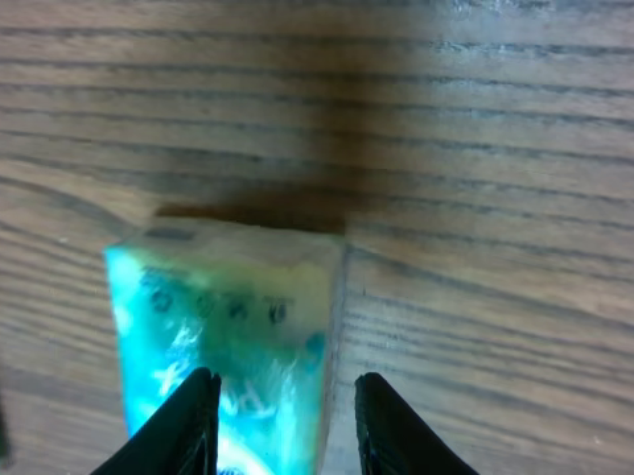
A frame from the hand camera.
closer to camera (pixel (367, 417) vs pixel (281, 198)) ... pixel (367, 417)
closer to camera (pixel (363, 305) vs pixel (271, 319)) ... pixel (271, 319)
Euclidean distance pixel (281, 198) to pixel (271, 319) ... 0.035 metres
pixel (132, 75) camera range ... 0.102 metres
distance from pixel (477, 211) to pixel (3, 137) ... 0.125 metres
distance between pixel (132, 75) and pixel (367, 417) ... 0.094 metres
